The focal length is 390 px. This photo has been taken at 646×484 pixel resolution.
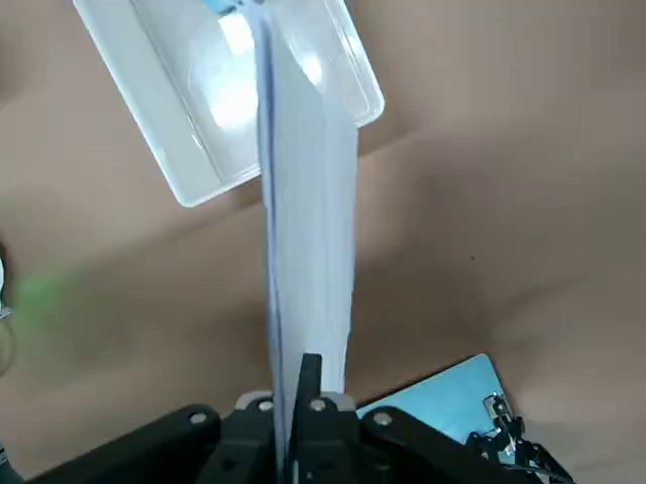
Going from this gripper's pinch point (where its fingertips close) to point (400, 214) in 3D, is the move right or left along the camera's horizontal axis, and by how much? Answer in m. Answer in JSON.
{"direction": "right", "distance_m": 0.103}

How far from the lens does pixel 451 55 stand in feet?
1.432

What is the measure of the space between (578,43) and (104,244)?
648 mm

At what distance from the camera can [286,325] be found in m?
0.119

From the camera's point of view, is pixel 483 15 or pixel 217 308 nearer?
pixel 483 15

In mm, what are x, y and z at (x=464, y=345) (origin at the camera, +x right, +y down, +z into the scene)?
(189, 132, 527)

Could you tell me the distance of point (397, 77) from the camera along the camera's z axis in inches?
17.74

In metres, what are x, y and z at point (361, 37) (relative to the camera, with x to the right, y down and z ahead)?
(0.042, -0.240, 0.445)

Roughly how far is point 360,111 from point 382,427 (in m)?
0.423

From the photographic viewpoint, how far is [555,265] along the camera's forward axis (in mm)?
481

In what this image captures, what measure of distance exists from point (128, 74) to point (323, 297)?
38.3cm

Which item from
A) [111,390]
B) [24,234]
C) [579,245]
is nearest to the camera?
[579,245]

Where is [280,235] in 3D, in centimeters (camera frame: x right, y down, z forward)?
(-1.2, -0.3, 10.8)

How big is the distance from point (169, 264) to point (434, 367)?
402mm

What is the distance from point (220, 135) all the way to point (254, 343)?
11.62 inches

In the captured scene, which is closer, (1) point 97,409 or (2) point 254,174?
(2) point 254,174

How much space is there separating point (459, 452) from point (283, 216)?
0.242ft

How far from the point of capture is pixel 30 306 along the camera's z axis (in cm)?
61.5

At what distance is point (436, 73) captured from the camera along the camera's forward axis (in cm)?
44.3

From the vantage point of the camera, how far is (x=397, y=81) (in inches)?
17.78

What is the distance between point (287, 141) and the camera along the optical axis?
111mm

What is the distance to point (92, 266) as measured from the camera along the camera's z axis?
1.904 ft

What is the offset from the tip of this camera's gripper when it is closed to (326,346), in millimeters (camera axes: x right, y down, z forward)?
(9, -3, 32)

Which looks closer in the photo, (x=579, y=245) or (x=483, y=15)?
(x=483, y=15)

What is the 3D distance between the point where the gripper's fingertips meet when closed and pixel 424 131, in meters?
0.381

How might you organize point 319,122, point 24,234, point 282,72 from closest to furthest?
point 282,72, point 319,122, point 24,234

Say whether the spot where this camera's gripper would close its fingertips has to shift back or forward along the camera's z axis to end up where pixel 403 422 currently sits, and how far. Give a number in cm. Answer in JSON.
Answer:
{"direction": "back", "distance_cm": 5.6}
